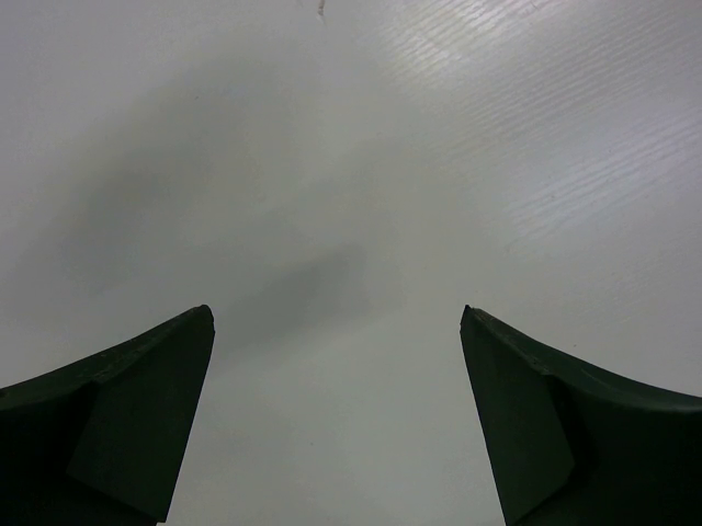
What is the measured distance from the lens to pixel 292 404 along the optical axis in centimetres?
30.0

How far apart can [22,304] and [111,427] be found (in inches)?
9.20

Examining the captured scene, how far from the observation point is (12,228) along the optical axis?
0.242 m

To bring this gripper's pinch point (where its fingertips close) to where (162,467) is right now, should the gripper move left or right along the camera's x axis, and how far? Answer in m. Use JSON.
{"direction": "left", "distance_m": 0.043}

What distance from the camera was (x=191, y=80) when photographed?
213 millimetres

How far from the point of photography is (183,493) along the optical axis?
33.6 cm

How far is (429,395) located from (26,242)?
26.8 cm

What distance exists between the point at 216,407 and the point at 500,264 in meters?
0.214

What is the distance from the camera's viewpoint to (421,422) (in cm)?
31.0

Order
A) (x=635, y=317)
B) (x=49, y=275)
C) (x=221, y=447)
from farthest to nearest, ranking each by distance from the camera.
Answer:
(x=221, y=447), (x=635, y=317), (x=49, y=275)

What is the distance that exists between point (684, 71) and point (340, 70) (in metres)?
0.176

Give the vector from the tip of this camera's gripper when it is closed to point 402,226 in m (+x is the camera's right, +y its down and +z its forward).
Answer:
(0.034, -0.040, 0.099)

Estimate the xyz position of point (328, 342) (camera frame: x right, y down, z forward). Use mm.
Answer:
(-17, 51, 280)

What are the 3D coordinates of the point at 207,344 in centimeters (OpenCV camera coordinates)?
(-5.0, 2.7, 14.5)

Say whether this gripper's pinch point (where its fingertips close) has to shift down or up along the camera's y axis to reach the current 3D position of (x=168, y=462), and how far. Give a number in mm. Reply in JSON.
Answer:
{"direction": "down", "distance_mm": 35}

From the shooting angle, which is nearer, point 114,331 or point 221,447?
point 114,331

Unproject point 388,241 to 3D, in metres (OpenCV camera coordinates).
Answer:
(0.020, -0.013, 0.252)

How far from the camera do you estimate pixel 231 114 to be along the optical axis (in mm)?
220

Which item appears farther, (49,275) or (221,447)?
(221,447)

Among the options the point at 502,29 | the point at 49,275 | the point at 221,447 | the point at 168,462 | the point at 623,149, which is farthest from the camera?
the point at 221,447

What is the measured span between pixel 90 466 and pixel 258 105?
0.183 metres

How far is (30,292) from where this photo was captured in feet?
0.850

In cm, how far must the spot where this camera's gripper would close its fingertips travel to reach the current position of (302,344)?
13.8

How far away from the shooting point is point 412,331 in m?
0.278

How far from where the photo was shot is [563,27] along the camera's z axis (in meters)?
0.208

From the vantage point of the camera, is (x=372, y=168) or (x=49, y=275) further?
(x=49, y=275)

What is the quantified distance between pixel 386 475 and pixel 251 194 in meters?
0.238
